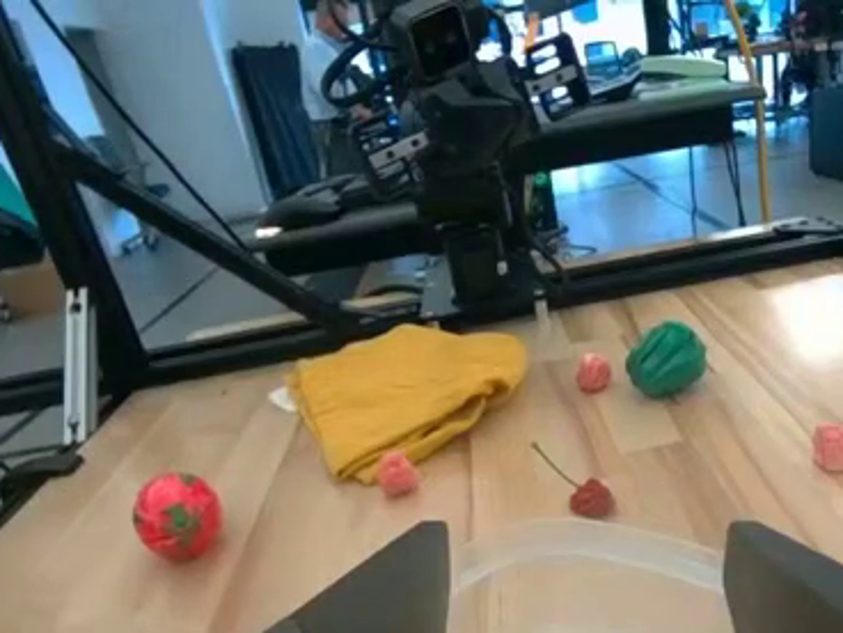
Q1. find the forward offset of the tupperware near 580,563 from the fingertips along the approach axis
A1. 22.5cm.

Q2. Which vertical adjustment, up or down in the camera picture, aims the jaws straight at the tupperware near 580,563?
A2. Down.

